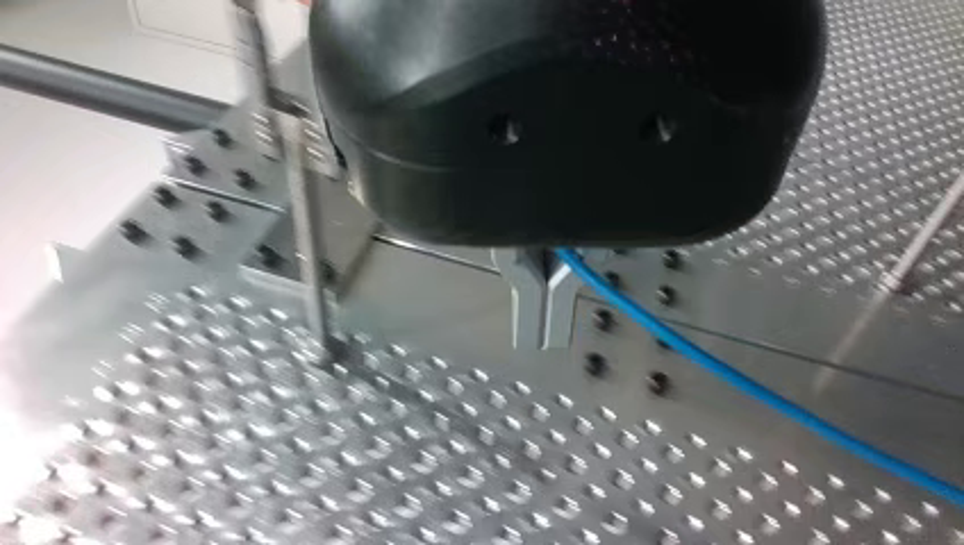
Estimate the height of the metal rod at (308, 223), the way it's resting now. 11.9cm
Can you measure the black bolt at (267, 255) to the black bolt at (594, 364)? 17.0cm
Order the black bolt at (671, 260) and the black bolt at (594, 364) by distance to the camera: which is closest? the black bolt at (594, 364)
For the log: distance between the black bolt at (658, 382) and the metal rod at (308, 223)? 17.3cm
